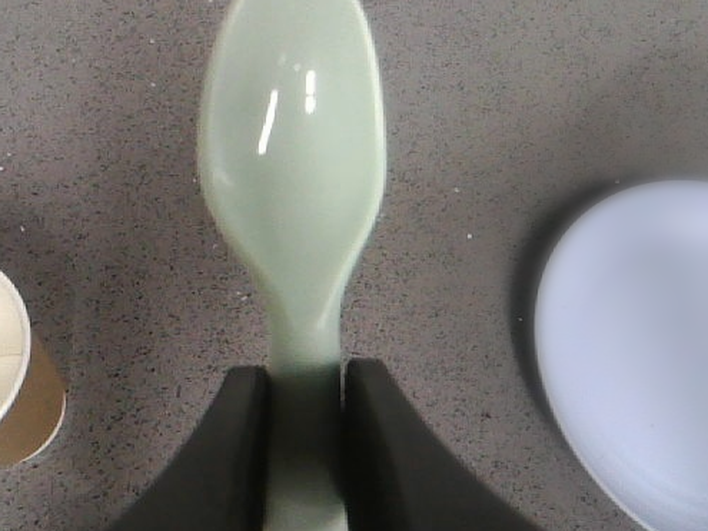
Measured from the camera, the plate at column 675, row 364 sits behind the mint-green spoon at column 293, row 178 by 310 millimeters.
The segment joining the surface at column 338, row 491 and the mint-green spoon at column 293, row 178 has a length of 51 millimeters.
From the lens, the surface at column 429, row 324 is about 429 millimeters away.
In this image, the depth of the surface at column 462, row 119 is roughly 488 millimeters.
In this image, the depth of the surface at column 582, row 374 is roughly 416 millimeters.
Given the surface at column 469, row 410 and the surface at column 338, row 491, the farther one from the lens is the surface at column 469, row 410.
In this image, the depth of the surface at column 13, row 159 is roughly 436 millimeters.
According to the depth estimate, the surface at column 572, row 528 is 396 millimeters from the camera.
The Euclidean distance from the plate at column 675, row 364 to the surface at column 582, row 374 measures 57 millimeters.
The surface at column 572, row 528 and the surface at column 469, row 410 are 79 millimeters apart.
